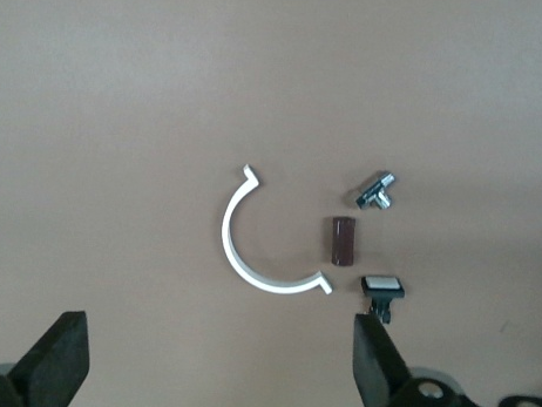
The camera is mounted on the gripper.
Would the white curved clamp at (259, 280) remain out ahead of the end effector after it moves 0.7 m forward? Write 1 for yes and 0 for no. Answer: 0
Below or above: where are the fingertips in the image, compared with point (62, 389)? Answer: Above
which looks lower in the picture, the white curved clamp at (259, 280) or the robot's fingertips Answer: The robot's fingertips
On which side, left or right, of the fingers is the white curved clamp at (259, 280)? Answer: Right
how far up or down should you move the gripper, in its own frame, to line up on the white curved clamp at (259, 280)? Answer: 0.126 m down
